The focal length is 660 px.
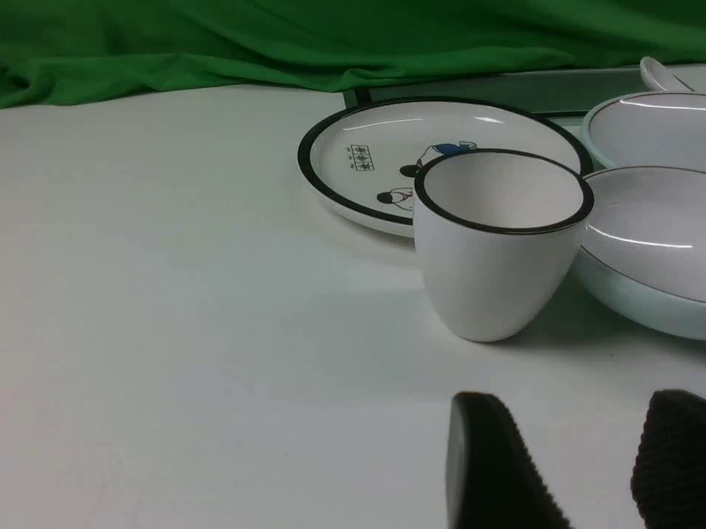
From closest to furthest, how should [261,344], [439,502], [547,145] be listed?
[439,502]
[261,344]
[547,145]

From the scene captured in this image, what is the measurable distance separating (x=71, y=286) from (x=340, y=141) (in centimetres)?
21.7

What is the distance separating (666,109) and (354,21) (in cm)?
26.5

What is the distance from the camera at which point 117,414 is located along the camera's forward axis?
0.284 metres

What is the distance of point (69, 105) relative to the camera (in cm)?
55.6

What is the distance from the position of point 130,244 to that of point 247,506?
7.75 inches

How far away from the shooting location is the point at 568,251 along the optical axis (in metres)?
0.283

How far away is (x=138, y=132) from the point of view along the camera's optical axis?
1.689ft

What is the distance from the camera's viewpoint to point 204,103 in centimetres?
56.1

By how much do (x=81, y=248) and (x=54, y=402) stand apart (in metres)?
0.123

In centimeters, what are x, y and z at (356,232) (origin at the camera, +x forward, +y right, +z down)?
(40.3, 0.2, -1.9)

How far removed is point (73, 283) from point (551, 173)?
255 mm

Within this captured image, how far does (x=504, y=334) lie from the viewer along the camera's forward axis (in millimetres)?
317

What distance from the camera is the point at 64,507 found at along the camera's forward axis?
0.247m

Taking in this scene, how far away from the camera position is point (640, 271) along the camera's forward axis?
0.377 meters

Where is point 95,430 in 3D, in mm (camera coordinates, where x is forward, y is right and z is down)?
(277, -109, 71)

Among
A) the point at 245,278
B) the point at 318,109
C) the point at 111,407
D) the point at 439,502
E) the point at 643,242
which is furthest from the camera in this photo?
the point at 318,109

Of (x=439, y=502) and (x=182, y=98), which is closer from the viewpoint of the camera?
(x=439, y=502)

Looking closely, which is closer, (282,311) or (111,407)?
(111,407)

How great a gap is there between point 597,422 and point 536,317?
2.71 inches

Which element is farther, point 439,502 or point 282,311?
point 282,311

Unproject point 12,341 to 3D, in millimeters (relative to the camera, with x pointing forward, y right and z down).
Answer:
(320, -168, 38)

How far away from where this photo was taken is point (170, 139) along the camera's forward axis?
1.651ft
